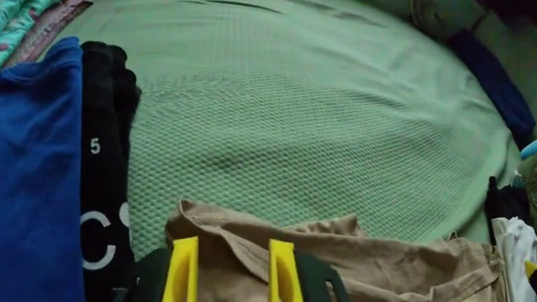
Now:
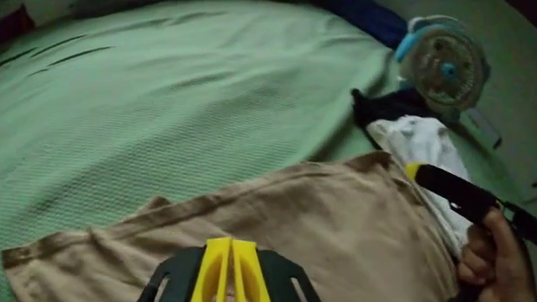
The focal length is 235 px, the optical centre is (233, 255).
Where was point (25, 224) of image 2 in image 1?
[189, 172]
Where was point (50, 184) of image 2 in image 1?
[230, 140]
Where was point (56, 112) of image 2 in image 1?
[229, 56]
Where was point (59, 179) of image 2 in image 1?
[242, 139]
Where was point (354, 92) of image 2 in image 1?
[491, 178]
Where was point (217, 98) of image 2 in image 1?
[394, 130]
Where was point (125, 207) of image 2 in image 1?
[311, 207]
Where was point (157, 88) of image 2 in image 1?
[341, 88]
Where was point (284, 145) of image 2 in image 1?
[437, 207]
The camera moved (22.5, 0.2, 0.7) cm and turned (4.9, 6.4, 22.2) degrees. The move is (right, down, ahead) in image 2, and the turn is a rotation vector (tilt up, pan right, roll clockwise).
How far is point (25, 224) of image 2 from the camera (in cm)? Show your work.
In image 1: (189, 172)
Lens distortion: too large to triangulate
Depth by eye ≈ 30.8 cm
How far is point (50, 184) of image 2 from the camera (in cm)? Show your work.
In image 1: (230, 140)
Lens distortion: too large to triangulate
Depth by eye ≈ 33.6 cm
